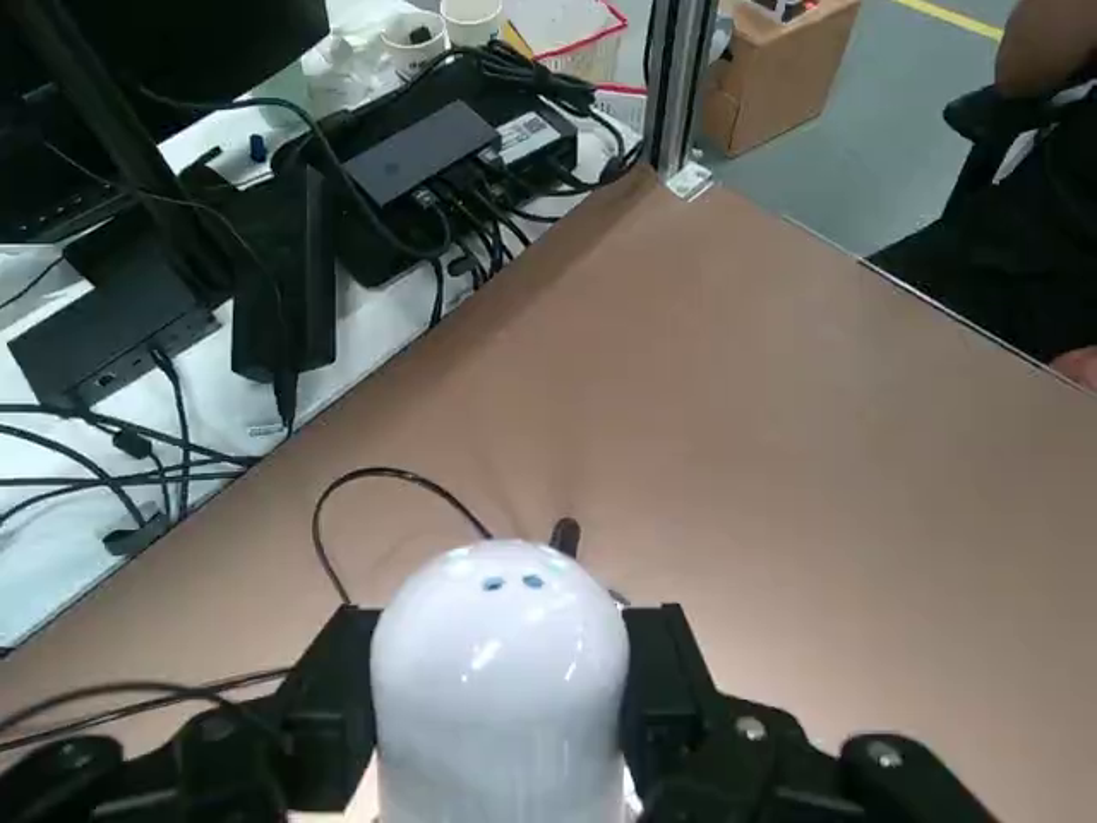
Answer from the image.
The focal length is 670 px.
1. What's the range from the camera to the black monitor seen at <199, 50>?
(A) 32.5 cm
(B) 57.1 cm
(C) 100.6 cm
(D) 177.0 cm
(B)
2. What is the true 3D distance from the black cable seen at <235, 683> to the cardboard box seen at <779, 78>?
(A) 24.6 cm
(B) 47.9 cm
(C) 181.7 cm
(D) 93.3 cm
(C)
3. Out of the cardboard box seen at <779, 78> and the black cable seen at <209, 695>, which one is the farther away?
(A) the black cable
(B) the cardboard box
(B)
